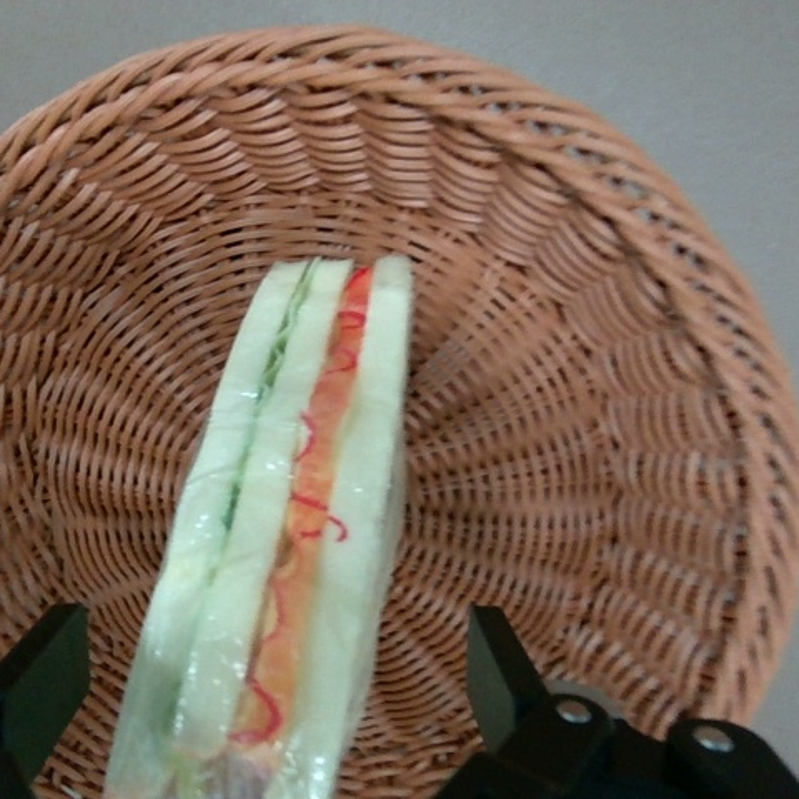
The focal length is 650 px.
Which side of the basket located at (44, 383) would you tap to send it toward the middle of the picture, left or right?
Left.
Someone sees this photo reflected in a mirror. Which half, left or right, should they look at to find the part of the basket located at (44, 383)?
Right.
